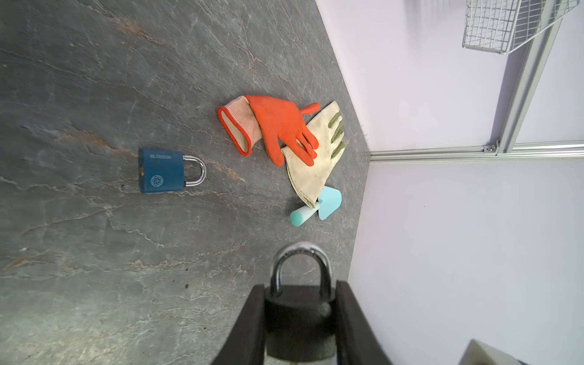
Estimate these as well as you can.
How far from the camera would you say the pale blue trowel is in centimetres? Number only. 47.5
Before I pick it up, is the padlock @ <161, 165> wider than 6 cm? Nope
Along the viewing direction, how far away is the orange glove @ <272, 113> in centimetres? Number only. 29.3
